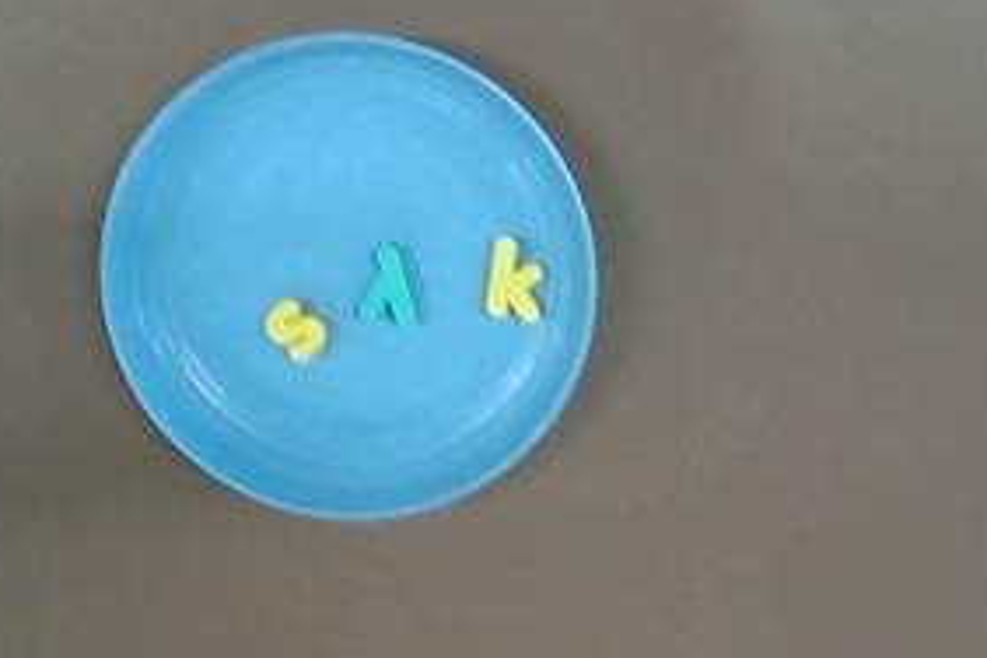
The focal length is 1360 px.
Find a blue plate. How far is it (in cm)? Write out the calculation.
Pixel: (323, 155)
Edge pixels: (103, 276), (596, 276)
Size in the image = 596 - 103 = 493 px
True size ≈ 19.7 cm
Distance = focal length × true size / size in the image = 1360 × 19.7 / 493 = 54.3 cm
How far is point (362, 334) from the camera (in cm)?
56.4
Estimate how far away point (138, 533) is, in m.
0.590
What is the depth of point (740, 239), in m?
0.562
